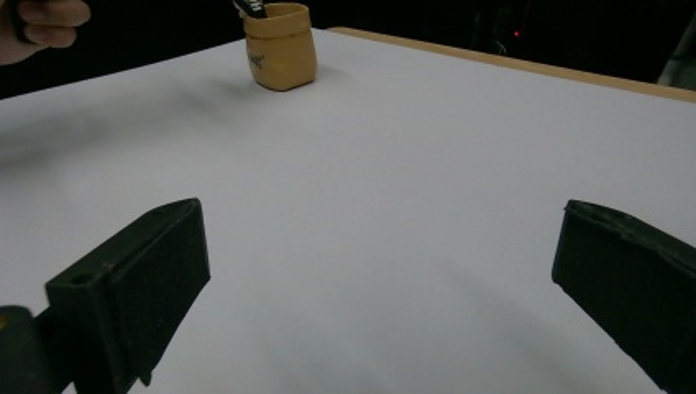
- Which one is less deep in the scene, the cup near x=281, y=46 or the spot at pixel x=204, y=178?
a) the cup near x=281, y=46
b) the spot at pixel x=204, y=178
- b) the spot at pixel x=204, y=178
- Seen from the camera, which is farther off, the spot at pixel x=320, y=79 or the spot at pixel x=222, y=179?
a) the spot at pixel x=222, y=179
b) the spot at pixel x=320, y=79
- b) the spot at pixel x=320, y=79
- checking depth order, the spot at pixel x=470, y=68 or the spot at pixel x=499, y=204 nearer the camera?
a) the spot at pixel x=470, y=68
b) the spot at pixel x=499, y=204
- b) the spot at pixel x=499, y=204
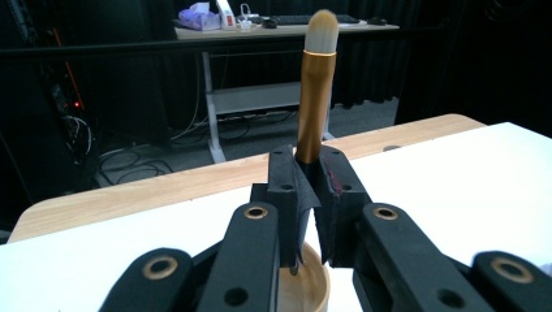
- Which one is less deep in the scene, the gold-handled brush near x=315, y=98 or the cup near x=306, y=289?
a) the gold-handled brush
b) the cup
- a) the gold-handled brush
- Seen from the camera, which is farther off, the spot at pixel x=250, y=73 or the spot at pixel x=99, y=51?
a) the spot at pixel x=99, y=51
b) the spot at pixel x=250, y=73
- b) the spot at pixel x=250, y=73
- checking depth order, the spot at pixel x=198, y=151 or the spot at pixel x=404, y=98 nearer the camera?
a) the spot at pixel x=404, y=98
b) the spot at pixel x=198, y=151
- a) the spot at pixel x=404, y=98
